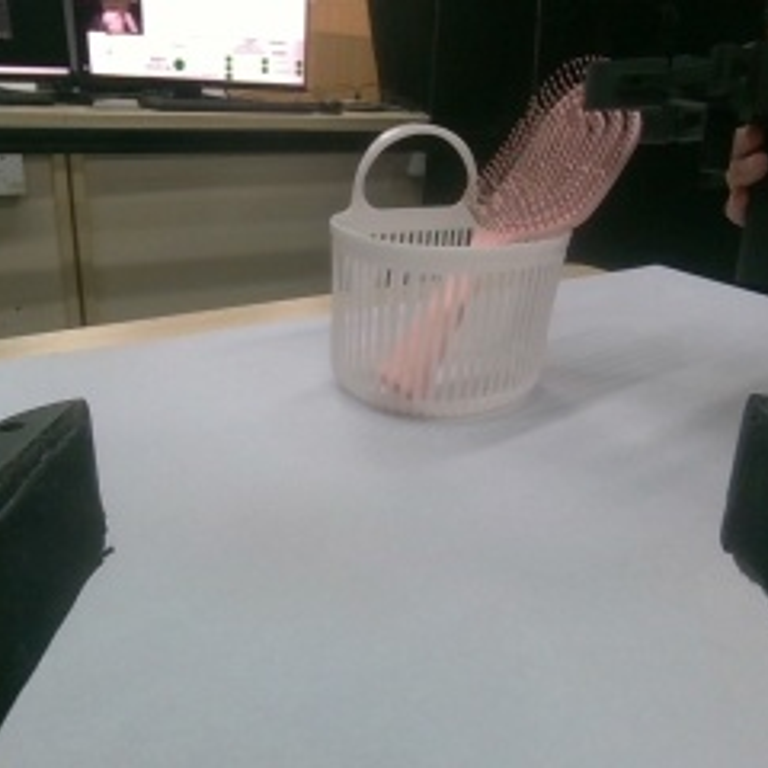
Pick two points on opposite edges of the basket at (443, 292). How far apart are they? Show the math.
Actual size ≈ 11.7 cm
Edge pixels: (334, 253), (550, 297)
Apparent size = sqrt((550 - 334)^2 + (297 - 253)^2) = 220 px
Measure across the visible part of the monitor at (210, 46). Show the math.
Actual size ≈ 58.5 cm
Edge pixels: (78, 46), (305, 46)
Apparent size = 305 - 78 = 227 px
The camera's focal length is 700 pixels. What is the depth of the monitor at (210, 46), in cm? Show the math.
Depth = focal length * actual size / apparent size = 700 * 58.5 / 227 = 180.4 cm
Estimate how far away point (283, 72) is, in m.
1.863
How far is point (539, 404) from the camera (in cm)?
39.2
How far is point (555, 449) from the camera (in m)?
0.347
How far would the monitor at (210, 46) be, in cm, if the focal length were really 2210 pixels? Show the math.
Depth = focal length * actual size / apparent size = 2210 * 58.5 / 227 = 569.5 cm
